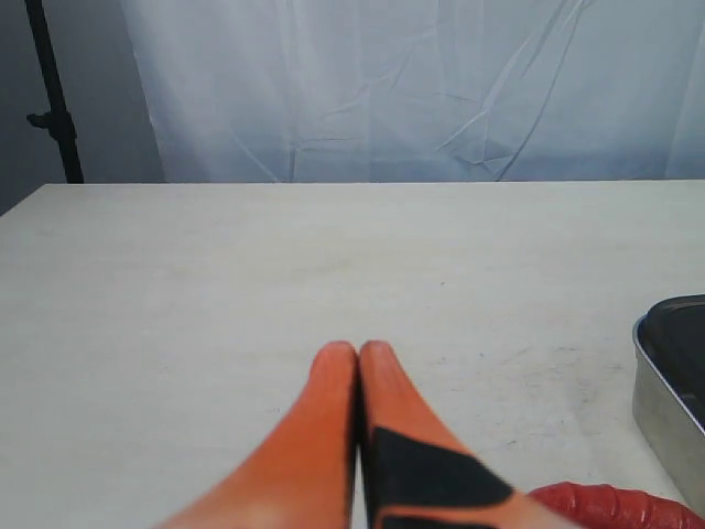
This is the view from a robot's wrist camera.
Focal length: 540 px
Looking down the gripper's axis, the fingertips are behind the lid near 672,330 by 17.6 centimetres.
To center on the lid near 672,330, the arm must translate right.
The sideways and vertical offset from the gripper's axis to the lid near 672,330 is 18.3 centimetres to the right and 8.7 centimetres down.
